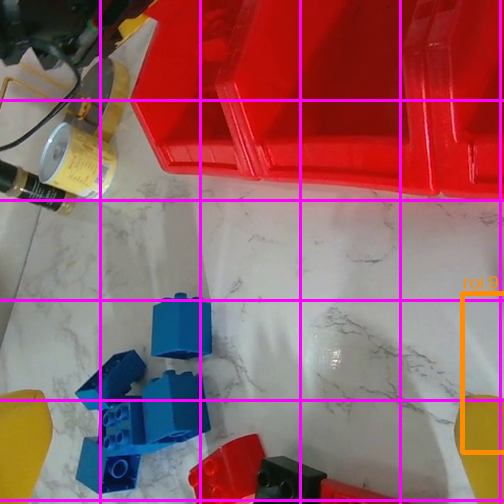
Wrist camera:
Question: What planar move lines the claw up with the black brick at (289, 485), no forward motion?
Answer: Right: 1.8 centimeters and down: 12.1 centimeters.

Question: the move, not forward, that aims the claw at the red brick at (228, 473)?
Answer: Left: 1.5 centimeters and down: 14.3 centimeters.

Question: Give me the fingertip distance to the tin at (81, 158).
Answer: 44.2 centimeters.

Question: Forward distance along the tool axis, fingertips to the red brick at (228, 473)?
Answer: 9.4 centimeters.

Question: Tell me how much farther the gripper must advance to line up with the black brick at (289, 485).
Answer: 7.1 centimeters.

